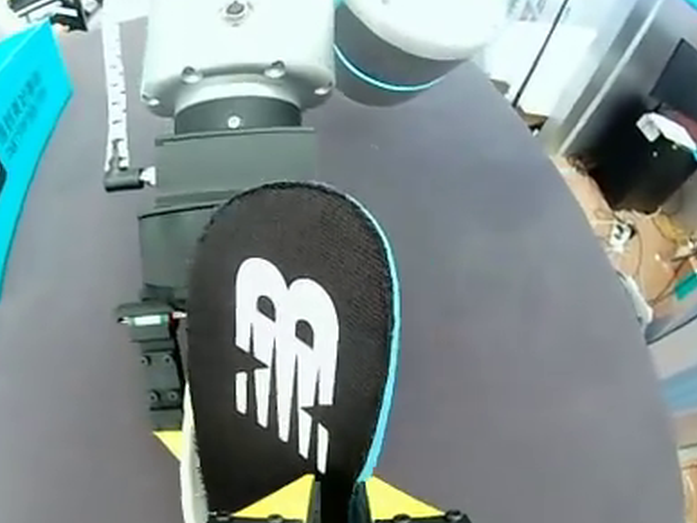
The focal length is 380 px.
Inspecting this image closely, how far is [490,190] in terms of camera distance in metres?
0.392

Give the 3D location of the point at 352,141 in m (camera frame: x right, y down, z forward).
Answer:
(0.004, -0.130, 0.398)

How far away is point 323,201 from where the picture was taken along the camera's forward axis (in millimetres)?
109

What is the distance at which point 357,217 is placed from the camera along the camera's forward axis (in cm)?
10.7

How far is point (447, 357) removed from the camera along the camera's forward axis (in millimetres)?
278

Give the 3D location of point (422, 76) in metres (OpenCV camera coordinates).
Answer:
(0.051, -0.131, 0.241)

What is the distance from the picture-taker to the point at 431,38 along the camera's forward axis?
0.191 metres

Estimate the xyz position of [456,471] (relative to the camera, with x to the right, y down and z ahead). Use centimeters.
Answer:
(7.8, 14.4, 23.0)

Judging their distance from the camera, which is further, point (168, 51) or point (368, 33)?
point (368, 33)

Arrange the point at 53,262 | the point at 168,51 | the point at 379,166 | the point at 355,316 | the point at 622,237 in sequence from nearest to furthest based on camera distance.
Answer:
the point at 355,316, the point at 168,51, the point at 53,262, the point at 379,166, the point at 622,237

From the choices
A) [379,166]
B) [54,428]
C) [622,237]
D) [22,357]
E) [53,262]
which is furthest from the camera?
[622,237]

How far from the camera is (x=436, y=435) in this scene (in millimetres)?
243

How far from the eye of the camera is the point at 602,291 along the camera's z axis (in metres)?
0.346

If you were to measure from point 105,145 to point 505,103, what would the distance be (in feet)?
1.776

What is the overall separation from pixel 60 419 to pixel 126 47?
1.964 feet

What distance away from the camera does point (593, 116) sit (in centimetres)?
143.9

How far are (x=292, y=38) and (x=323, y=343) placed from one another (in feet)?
0.411

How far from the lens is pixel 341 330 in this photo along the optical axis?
10.6 cm

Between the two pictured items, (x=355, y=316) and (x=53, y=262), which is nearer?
(x=355, y=316)

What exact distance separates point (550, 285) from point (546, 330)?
0.051m

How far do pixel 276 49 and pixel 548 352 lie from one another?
0.303 metres

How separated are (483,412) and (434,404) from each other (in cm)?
4.1

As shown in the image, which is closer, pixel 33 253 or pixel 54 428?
pixel 54 428
